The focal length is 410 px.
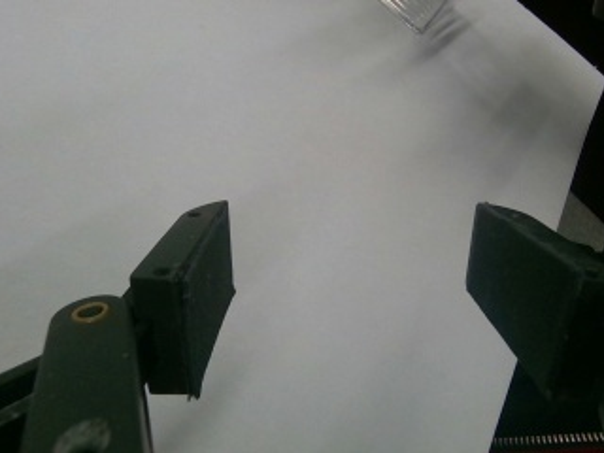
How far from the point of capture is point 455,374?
0.625ft

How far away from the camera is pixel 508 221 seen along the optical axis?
0.089 meters

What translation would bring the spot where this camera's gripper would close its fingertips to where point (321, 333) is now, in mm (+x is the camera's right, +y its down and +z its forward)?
(-4, 43, 63)

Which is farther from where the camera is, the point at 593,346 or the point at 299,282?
the point at 299,282

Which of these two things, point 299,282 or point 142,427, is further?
point 299,282

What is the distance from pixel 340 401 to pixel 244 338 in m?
0.046

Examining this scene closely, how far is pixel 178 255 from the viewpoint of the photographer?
7.7 cm

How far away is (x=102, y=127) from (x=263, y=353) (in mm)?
119

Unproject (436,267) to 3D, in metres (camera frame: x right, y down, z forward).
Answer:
(0.073, 0.022, 0.219)

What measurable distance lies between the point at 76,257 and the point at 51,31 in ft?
0.383

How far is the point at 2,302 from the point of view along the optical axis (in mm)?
134

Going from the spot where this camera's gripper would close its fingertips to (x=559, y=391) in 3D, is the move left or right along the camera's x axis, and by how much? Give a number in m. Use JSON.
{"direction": "right", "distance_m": 0.035}

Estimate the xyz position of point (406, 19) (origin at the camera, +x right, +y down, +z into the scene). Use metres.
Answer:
(0.087, -0.172, 0.337)

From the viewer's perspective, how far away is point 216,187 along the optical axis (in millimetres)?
187

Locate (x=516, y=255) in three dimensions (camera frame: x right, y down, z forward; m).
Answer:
(0.045, 0.006, 0.085)

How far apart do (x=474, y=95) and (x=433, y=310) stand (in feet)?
0.672

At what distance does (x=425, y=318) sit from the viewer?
0.199 metres

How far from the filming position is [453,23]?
37.2 centimetres

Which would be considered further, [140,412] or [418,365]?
[418,365]

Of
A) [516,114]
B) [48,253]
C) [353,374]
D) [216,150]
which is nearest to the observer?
[48,253]

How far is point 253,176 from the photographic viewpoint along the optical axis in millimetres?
199

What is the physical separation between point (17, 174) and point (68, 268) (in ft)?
0.141

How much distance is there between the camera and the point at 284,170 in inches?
8.20

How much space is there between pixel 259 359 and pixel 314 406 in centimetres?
2.8

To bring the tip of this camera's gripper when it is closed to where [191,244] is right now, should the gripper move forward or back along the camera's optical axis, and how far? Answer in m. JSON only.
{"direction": "back", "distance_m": 0.030}

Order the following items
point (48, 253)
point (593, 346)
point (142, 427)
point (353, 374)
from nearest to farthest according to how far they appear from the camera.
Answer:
point (142, 427)
point (593, 346)
point (48, 253)
point (353, 374)

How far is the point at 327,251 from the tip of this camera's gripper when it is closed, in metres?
0.084
